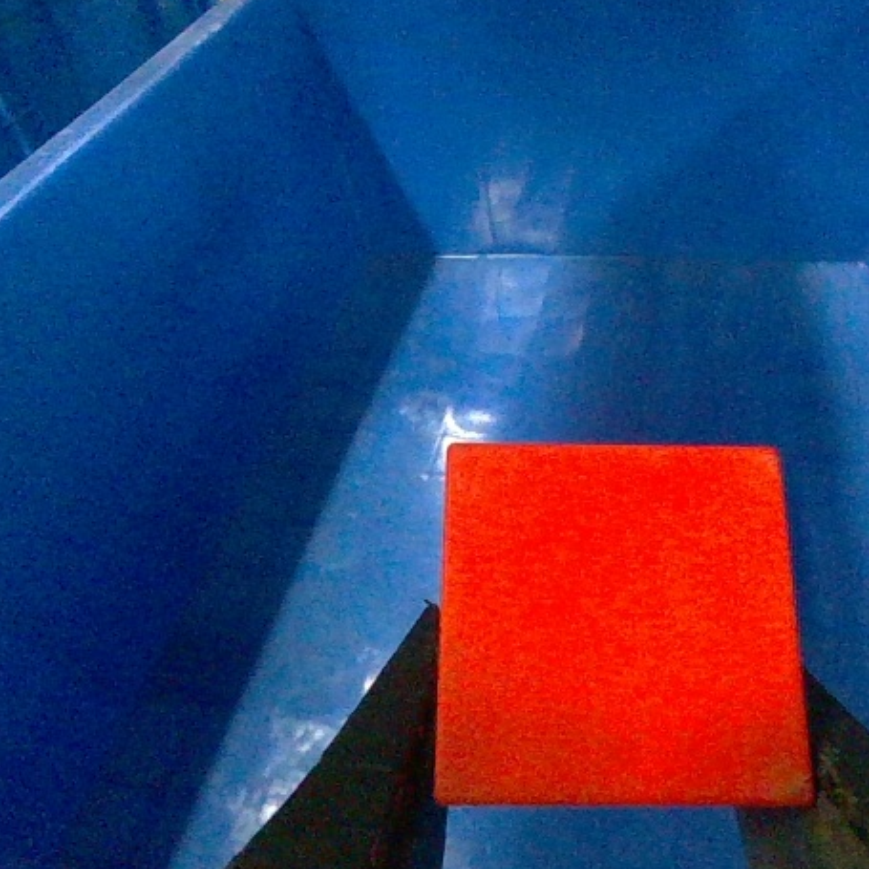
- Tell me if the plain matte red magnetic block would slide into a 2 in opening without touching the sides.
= Yes.
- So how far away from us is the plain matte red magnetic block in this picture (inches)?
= 2.9
